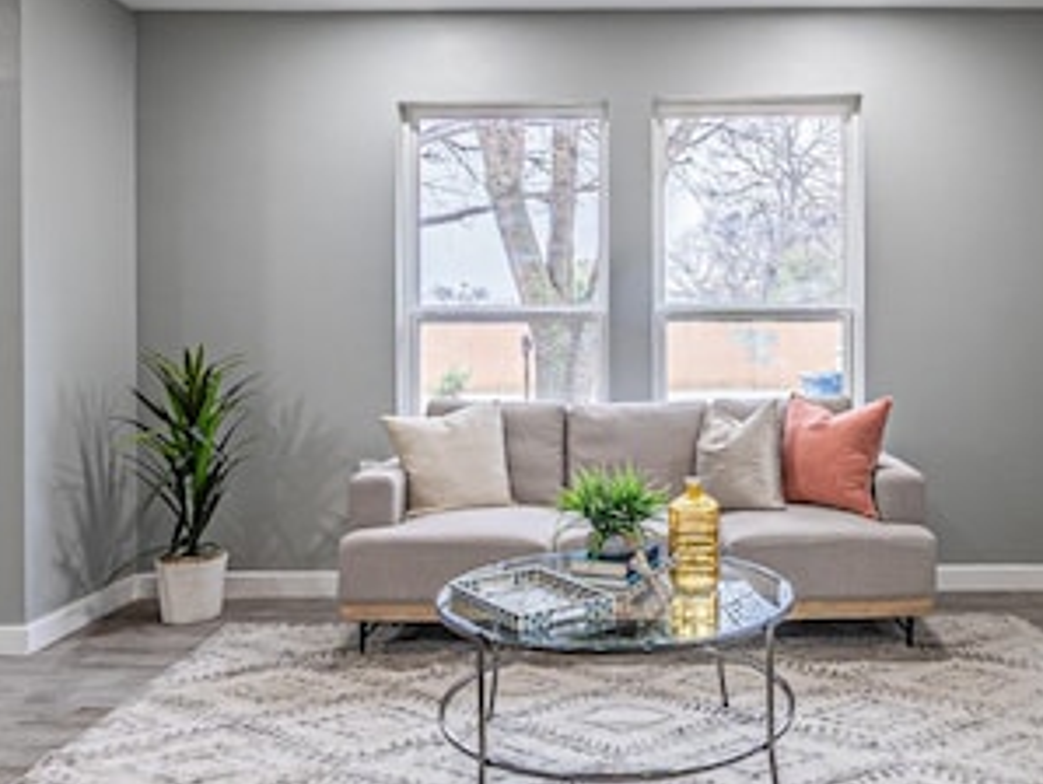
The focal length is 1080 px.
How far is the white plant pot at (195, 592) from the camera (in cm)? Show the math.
Edge pixels: (190, 555), (190, 625)
Physical size ~ 28.1 cm
Apparent size = 625 - 555 = 70 px
Depth = focal length * physical size / apparent size = 1080 * 28.1 / 70 = 433.5 cm
